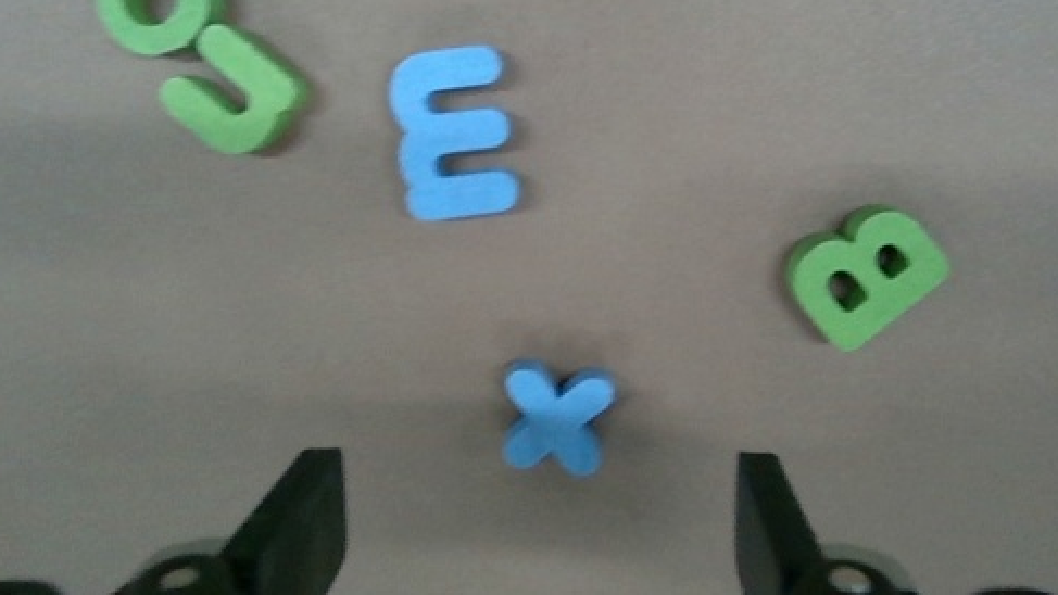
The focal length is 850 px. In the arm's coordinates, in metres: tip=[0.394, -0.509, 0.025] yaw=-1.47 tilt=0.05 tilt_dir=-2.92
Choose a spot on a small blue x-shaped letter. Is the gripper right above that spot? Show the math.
Small blue x-shaped letter: pixel (552, 426)
Going straight down, the gripper lands at: (545, 451)
Error right in the picture ~ 0.002 m
Error up in the picture ~ 0.006 m
Picture right, in the arm's axes = (cos(yaw), sin(yaw)) = (cos(-1.47), sin(-1.47)) = (0.101, -0.995)
Picture up, in the arm's axes = (-sin(yaw), cos(yaw)) = (0.995, 0.101)
Move = error right * picture right + error up * picture up = 0.002 * (0.101, -0.995) + 0.006 * (0.995, 0.101) = (0.006, -0.001) m
Goal = tip + move = (0.394, -0.509) + (0.006, -0.001) = (0.400, -0.510) m
Length of the move = sqrt(0.006**2 + (-0.001)**2) = 0.006 m
Lined up (within 0.02 m)? 0.006 < 0.02, so yes
